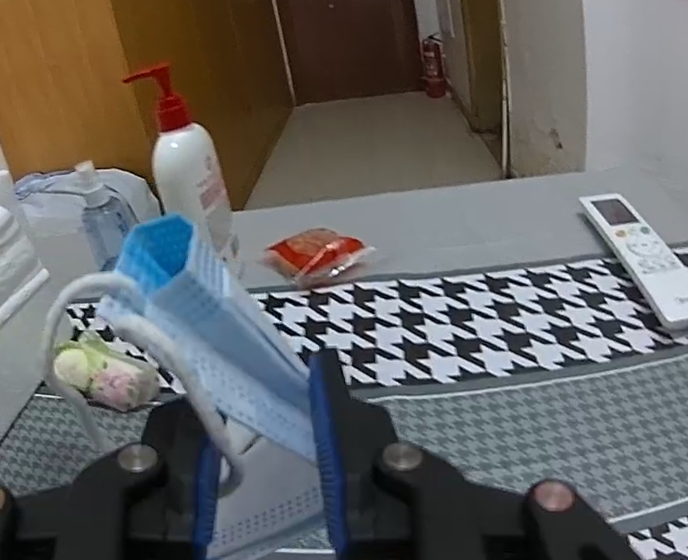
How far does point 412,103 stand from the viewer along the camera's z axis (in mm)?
3481

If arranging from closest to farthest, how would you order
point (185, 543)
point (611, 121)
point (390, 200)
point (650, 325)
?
1. point (185, 543)
2. point (650, 325)
3. point (390, 200)
4. point (611, 121)

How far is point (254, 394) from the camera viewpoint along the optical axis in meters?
0.11

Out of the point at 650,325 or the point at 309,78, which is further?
the point at 309,78

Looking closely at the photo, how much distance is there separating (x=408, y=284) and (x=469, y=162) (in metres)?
2.22

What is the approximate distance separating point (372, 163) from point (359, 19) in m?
1.55

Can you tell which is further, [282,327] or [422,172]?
[422,172]

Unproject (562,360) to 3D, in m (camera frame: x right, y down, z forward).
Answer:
(0.147, 0.055, 0.313)

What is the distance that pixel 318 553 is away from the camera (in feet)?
0.75

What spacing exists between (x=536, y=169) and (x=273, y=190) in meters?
1.31

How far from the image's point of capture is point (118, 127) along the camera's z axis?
138.2 cm

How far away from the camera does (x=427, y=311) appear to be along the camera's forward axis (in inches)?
14.88

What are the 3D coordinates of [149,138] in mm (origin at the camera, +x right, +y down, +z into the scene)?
(-587, -429, 1414)

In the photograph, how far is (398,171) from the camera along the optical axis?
8.208 feet

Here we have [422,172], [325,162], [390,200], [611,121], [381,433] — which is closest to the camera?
[381,433]

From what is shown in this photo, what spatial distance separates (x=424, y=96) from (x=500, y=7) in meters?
1.83

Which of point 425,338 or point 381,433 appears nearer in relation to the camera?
point 381,433

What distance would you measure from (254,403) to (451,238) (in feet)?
1.24

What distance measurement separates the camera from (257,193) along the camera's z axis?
8.222ft

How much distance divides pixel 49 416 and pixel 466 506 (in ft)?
1.14

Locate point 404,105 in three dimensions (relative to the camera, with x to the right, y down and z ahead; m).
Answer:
(0.452, -1.221, 3.438)

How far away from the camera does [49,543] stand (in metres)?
0.06

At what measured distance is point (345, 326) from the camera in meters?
0.38
